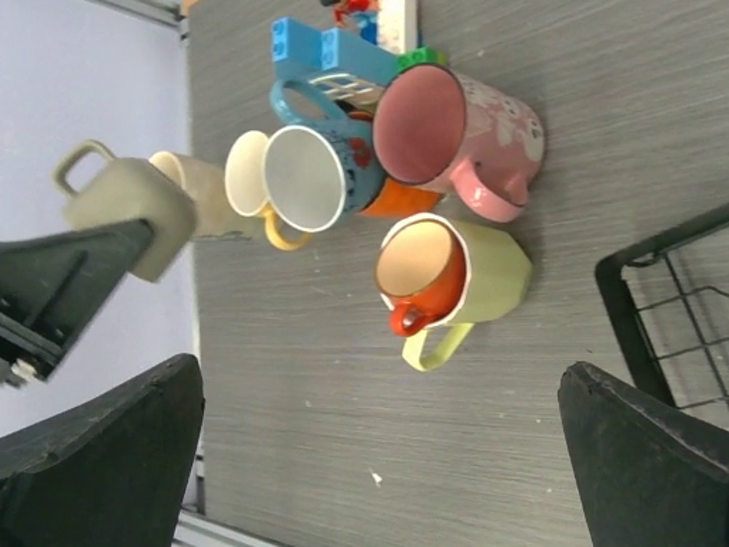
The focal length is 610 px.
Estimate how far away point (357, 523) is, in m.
0.640
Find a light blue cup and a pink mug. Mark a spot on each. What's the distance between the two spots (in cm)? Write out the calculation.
Light blue cup: at (322, 166), depth ≈ 47.4 cm
Pink mug: at (459, 136), depth ≈ 41.3 cm
Difference across the image ≈ 10.0 cm
Depth difference = 47.4 - 41.3 = 6.1 cm
Total distance = √(difference across the image² + depth difference²) = √(10.0² + 6.1²) = 11.7 cm
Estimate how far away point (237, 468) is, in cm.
78.1
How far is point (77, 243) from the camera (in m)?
0.324
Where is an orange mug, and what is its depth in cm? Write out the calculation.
Location: (422, 257)
Edges: (380, 289), (464, 262)
Size in pixels = √((464 - 380)² + (289 - 262)²) = 88 px
True size ≈ 6.4 cm
Distance = focal length · true size / size in pixels = 610 · 6.4 / 88 = 44.4 cm
